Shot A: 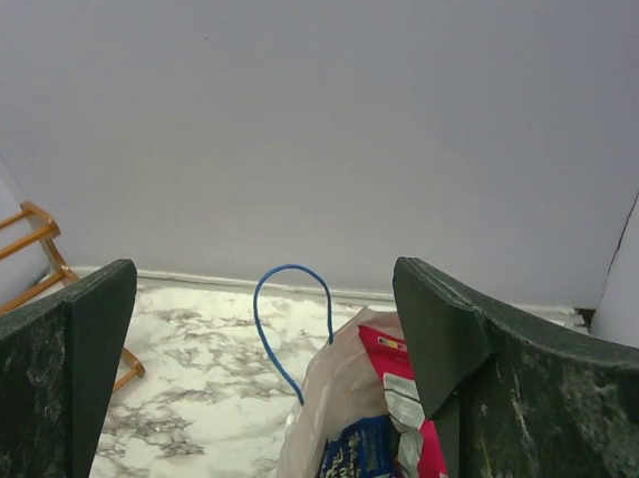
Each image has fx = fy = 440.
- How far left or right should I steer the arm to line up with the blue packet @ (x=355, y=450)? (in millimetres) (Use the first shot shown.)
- 88 mm right
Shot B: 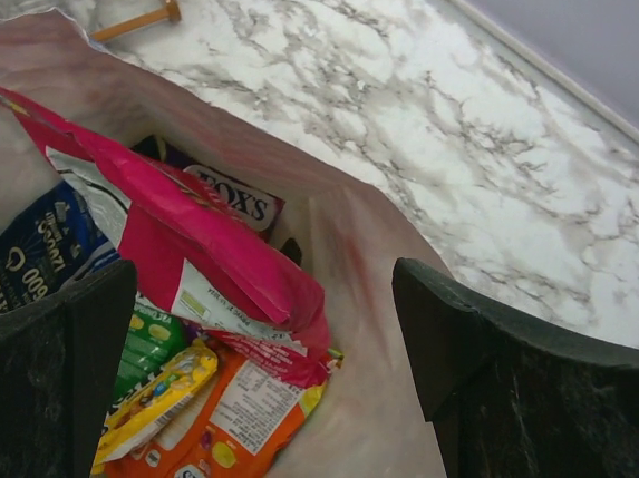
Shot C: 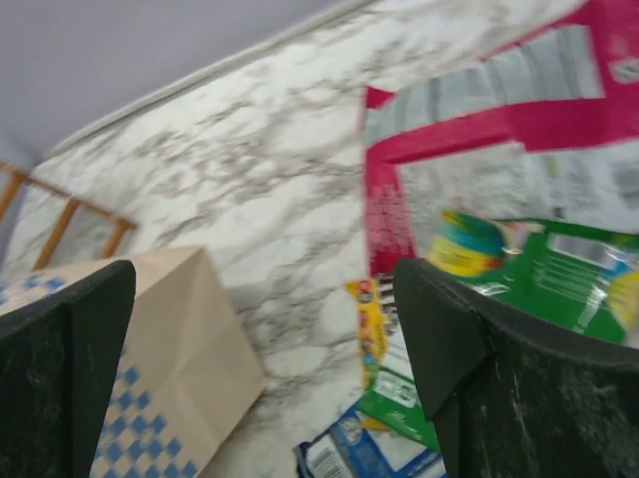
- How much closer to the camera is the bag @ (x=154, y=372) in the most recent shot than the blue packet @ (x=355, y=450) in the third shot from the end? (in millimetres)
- 174 mm
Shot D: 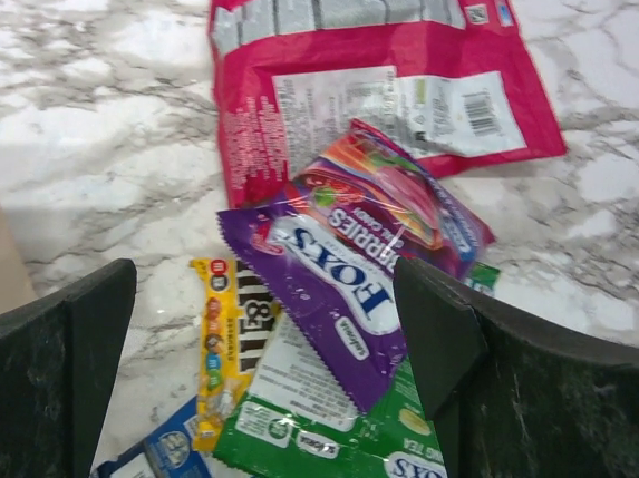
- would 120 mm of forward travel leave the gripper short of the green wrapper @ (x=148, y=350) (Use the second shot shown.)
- nope
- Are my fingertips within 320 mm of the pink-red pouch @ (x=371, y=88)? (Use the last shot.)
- yep
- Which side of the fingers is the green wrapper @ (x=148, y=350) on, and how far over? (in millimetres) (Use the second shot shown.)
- 103 mm left
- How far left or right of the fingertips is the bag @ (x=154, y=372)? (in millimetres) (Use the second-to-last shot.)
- 88 mm left
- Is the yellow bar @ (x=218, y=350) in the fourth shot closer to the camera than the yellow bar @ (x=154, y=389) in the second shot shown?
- yep
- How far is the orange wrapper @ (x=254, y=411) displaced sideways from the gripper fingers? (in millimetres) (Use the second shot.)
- 13 mm left
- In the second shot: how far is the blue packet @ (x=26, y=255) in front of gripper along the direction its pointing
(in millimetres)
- 81 mm
